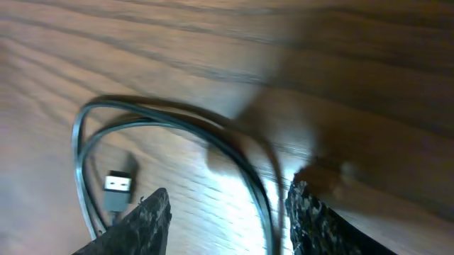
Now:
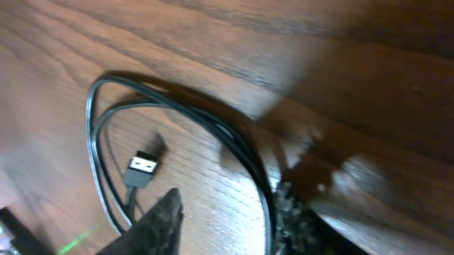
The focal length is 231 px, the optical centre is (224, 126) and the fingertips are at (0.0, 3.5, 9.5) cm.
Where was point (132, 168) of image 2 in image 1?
[108, 189]
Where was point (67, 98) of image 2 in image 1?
[43, 133]
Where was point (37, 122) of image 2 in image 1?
[11, 158]
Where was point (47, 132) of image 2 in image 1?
[22, 168]
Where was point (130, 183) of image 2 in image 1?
[111, 209]
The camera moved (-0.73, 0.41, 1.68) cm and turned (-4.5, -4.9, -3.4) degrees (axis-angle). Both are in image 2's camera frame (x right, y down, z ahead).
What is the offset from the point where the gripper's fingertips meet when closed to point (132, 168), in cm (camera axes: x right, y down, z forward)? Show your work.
Same point in image 1: (108, 189)
Lens distortion: small
Without the rotation = (108, 189) rotated by (4.5, 4.9, 3.4) degrees = (131, 162)
Shift in y = 162 - 168 = -6 px, too small to triangulate
Estimated depth ~ 12.9 cm
Right of the camera = (x - centre x) * depth / focal length = (132 - 224) * 12.9 / 231 = -5.1 cm
Down from the camera = (y - centre y) * depth / focal length = (168 - 126) * 12.9 / 231 = 2.3 cm
From the fingertips = (right, down, depth) - fingertips = (-5.1, 2.3, 12.9) - (0.0, 3.5, 9.5) = (-5.1, -1.2, 3.4) cm
Would the fingertips close on that exact spot? no
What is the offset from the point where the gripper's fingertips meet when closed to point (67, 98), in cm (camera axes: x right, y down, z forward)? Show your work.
Same point in image 1: (43, 133)
Lens distortion: small
Without the rotation = (43, 133) rotated by (4.5, 4.9, 3.4) degrees = (73, 105)
Shift in y = 105 - 98 = 7 px, too small to triangulate
Estimated depth ~ 16.7 cm
Right of the camera ~ -11.5 cm
Down from the camera ~ -2.1 cm
From the fingertips = (right, down, depth) - fingertips = (-11.5, -2.1, 16.7) - (0.0, 3.5, 9.5) = (-11.5, -5.6, 7.2) cm
Would the fingertips close on that exact spot? no
